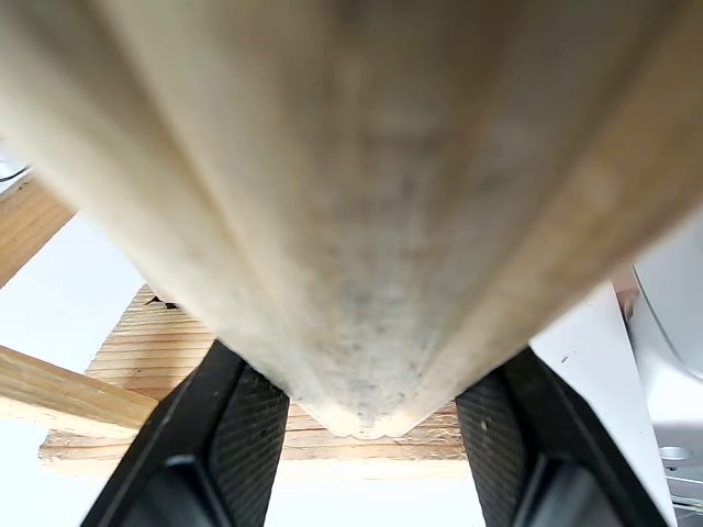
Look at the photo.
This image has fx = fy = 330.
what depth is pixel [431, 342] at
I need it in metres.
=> 0.062 metres
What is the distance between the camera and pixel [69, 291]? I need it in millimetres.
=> 286 millimetres
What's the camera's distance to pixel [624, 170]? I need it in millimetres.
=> 40 millimetres
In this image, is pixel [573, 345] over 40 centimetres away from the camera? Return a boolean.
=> false
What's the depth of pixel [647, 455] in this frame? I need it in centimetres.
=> 17.2 centimetres
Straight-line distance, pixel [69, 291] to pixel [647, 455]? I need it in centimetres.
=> 42.4 centimetres
